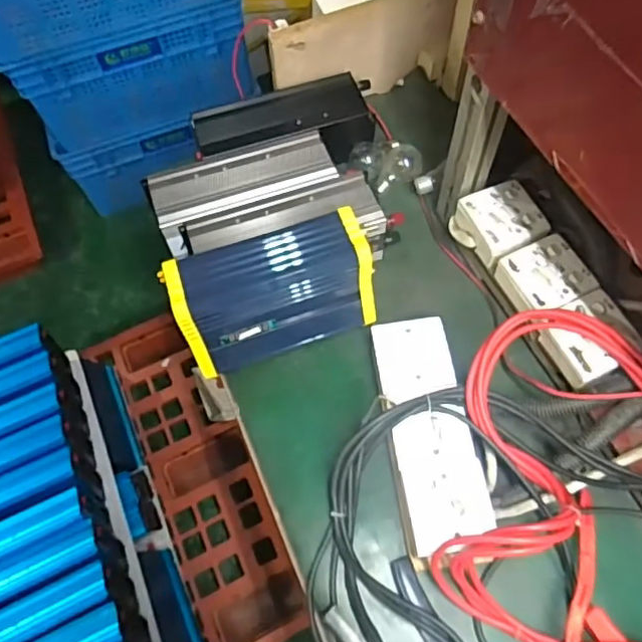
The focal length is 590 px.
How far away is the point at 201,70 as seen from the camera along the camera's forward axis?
1.461 m

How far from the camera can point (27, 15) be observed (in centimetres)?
122.7

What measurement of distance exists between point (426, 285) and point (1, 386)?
860 mm

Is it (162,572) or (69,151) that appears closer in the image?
(162,572)

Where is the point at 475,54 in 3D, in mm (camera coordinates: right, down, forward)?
(155, -266, 569)

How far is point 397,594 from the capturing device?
2.140ft

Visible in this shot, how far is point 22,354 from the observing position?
3.904 ft

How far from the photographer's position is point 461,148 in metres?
0.691

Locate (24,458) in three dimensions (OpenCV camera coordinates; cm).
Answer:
(-53.4, 24.5, 110.5)

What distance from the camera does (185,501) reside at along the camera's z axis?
4.513 feet

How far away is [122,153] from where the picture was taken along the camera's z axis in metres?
1.624

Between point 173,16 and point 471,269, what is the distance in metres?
0.990

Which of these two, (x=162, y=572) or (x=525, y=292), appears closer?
(x=525, y=292)

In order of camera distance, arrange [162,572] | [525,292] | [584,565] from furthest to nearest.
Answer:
[162,572], [525,292], [584,565]

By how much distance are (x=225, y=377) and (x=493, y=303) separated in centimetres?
36.2

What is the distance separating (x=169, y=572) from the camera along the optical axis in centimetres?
128.3

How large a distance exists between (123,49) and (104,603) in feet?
3.812

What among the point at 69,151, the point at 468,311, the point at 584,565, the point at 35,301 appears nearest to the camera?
the point at 584,565

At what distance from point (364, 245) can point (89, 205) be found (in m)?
1.332

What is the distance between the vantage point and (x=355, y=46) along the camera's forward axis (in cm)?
83.0

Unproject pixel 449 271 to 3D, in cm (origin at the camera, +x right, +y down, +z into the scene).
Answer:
(17.8, -6.9, 80.9)

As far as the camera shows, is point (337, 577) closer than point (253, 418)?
Yes

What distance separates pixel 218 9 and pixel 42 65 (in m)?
0.424
